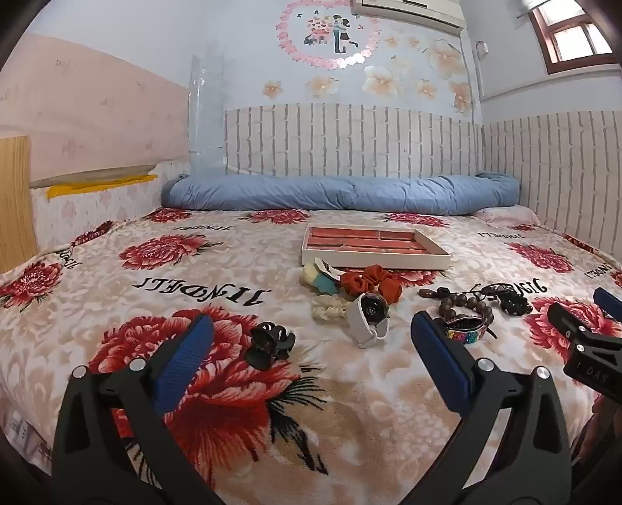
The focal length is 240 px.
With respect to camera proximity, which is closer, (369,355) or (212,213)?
(369,355)

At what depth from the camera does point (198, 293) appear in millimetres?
371

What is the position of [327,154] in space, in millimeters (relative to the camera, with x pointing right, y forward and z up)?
(103, 1443, 586)

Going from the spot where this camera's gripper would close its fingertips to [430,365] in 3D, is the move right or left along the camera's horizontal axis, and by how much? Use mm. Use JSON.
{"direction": "right", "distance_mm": 51}

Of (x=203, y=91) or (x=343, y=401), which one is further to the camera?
(x=203, y=91)

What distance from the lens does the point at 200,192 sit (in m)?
1.112

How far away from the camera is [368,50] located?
1.184m

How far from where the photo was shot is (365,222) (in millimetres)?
882

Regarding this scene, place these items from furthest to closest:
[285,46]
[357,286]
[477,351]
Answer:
[285,46] > [357,286] > [477,351]

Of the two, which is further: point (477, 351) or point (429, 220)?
point (429, 220)

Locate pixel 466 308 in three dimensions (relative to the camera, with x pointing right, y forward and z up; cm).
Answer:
(25.7, 32.8, -10.1)

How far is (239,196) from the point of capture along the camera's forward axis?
3.603 feet

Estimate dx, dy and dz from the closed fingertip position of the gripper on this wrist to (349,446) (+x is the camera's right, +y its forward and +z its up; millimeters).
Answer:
(30, 4, -117)

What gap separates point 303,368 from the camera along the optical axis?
0.225 meters

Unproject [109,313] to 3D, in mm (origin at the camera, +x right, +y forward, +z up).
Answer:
(-321, 270, -105)

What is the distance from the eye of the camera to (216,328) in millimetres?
280

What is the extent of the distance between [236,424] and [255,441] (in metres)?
0.023

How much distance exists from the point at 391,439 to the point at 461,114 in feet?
6.170

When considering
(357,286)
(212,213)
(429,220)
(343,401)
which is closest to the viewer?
(343,401)

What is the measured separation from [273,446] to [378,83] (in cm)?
173.4

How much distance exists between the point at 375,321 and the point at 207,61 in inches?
74.83

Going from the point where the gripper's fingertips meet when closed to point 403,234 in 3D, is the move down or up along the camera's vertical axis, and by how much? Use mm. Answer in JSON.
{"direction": "up", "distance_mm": 74}

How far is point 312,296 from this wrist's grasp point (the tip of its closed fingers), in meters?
0.254

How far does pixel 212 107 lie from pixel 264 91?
0.378 metres

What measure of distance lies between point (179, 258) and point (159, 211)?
74.2 centimetres

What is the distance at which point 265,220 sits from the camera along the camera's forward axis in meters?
0.890

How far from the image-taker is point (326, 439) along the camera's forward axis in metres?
0.143
